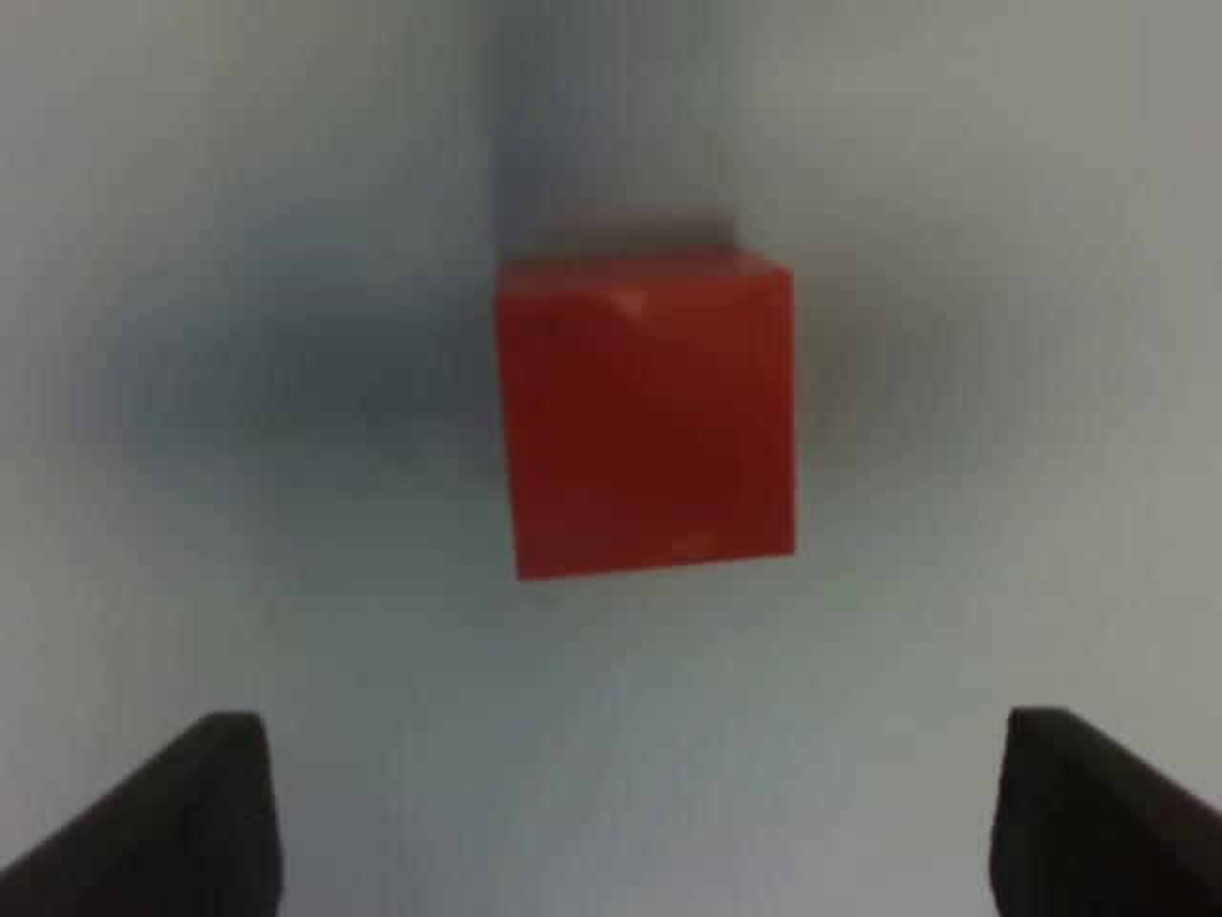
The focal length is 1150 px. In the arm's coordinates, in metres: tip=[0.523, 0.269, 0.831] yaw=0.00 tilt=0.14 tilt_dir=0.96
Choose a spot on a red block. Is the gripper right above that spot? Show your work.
Red block: at (646, 363)
Spot straight below the gripper: (616, 581)
Offset right in the image ~ 0.005 m
Offset up in the image ~ 0.032 m
Image right, in the arm's axes = (cos(yaw), sin(yaw)) = (cos(0.00), sin(0.00)) = (1.000, 0.000)
Image up, in the arm's axes = (-sin(yaw), cos(yaw)) = (0.000, 1.000)
Move = offset right * image right + offset up * image up = 0.005 * (1.000, 0.000) + 0.032 * (0.000, 1.000) = (0.005, 0.032) m
New position = tip + move = (0.523, 0.269) + (0.005, 0.032) = (0.528, 0.301) m
Distance to move = sqrt(0.005**2 + 0.032**2) = 0.032 m
Lined up (within 0.02 m)? 0.032 >= 0.02, so no
